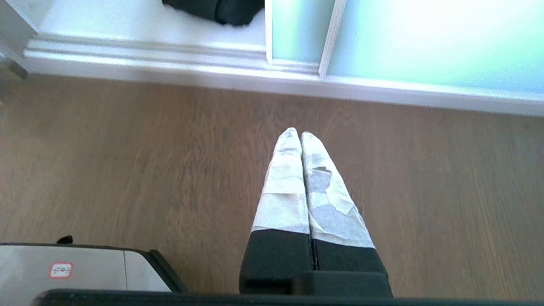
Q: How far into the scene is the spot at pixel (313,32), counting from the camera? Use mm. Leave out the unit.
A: 682
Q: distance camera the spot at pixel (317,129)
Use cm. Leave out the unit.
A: 80.6
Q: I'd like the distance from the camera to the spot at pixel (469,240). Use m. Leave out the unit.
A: 0.703
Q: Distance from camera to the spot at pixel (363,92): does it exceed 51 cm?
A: yep
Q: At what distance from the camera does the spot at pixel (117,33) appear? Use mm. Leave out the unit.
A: 837
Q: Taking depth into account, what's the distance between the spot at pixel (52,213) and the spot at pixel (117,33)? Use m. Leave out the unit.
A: 0.548
